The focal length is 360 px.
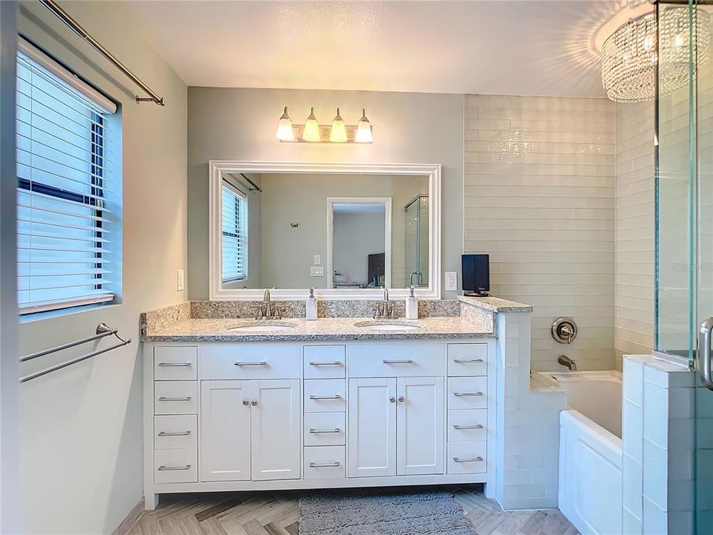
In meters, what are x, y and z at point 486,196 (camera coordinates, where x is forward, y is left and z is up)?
(2.42, -0.88, 0.48)

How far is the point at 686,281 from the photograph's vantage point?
1.27m

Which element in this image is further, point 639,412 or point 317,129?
point 317,129

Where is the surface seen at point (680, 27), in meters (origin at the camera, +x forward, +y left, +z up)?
(1.30, -1.18, 0.87)

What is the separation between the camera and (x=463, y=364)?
6.14ft

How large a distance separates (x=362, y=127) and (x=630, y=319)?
7.05ft

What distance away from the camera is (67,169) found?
132 cm

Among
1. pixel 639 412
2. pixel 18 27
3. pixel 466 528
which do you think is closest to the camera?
pixel 18 27

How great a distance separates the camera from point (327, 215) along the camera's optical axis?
237 cm

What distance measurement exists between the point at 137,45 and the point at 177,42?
196mm

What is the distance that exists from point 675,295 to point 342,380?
1.42m

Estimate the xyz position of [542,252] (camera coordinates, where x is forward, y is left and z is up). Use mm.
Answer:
(2446, -1271, 104)

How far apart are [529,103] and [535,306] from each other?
1.37 metres

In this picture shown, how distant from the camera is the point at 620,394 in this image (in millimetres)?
2352

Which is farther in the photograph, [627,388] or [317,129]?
[317,129]

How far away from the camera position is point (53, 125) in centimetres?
126

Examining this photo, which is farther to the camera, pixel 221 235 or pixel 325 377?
pixel 221 235

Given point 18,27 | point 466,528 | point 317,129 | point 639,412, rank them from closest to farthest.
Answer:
1. point 18,27
2. point 639,412
3. point 466,528
4. point 317,129

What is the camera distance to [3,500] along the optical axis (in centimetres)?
50

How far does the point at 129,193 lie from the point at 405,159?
1592 millimetres

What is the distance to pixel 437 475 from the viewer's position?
1865 millimetres

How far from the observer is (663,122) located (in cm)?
133

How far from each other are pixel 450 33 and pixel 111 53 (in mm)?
1529
